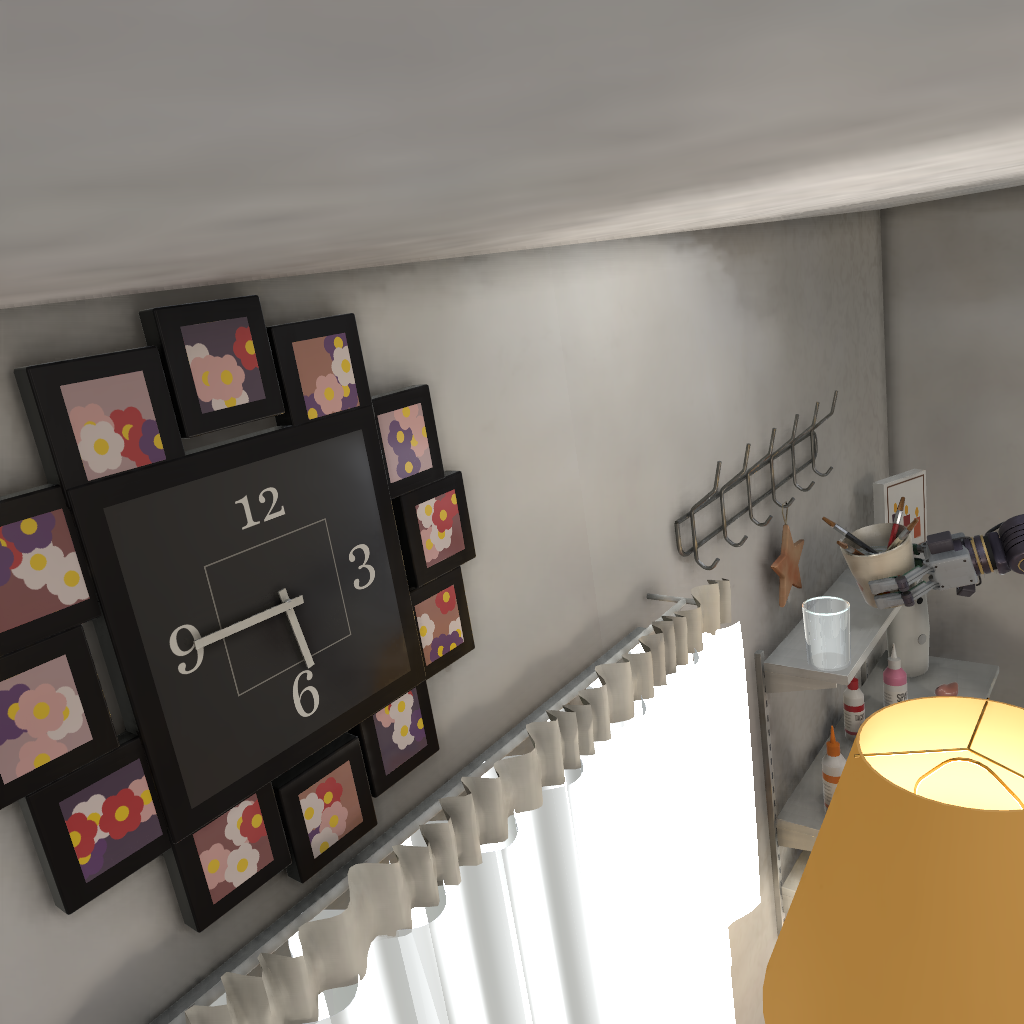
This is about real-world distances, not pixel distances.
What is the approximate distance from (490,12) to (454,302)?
2.298 ft

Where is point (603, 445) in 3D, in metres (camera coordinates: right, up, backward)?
(0.109, 0.080, -0.996)

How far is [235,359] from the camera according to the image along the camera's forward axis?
1.900 feet

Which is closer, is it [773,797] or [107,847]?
[107,847]

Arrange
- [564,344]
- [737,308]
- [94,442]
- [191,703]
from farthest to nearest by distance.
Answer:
[737,308] > [564,344] > [191,703] > [94,442]

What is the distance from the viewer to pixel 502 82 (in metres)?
0.132

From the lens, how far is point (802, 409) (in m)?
1.512

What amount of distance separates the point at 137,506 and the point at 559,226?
327mm

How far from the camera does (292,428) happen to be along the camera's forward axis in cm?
61.8

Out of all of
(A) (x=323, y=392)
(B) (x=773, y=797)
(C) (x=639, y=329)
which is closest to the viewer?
(A) (x=323, y=392)

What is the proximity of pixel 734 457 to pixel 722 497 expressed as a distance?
0.093 meters

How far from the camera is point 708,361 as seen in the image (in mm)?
1205

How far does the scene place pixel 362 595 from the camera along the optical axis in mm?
679

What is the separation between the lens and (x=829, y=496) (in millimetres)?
1653

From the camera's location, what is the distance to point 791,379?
4.800ft

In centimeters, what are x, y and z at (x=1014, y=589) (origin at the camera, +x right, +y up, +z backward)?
(114.3, -17.6, -189.5)

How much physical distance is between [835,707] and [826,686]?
1.536ft

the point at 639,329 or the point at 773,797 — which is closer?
the point at 639,329

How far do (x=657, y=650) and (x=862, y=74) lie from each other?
759mm

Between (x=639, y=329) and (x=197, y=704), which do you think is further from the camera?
(x=639, y=329)

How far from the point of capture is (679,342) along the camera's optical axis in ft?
3.717

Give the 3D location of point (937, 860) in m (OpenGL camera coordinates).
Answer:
(0.394, -0.322, -0.770)

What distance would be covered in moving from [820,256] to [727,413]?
0.498m
